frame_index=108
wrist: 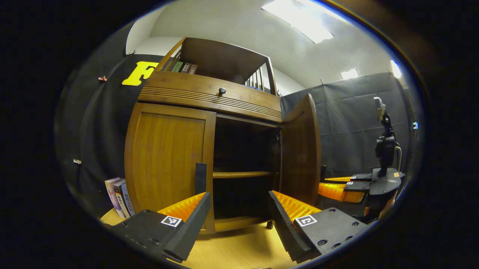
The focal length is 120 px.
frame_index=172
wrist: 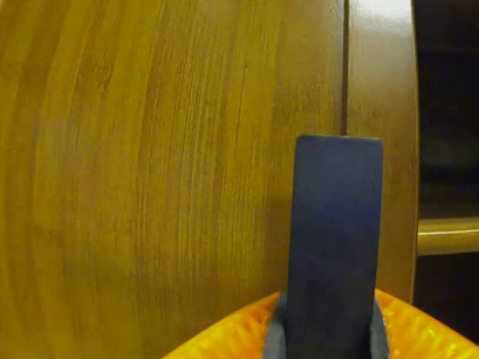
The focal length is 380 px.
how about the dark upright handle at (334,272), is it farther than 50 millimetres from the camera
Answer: Yes
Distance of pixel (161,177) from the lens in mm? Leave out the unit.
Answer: 159
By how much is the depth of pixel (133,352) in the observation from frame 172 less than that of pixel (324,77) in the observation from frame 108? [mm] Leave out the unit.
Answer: 1882
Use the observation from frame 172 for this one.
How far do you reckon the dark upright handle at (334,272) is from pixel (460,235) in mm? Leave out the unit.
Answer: 106
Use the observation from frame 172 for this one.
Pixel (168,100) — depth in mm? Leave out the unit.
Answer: 159
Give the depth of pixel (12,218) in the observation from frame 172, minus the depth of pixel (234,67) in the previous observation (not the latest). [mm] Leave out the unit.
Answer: -603
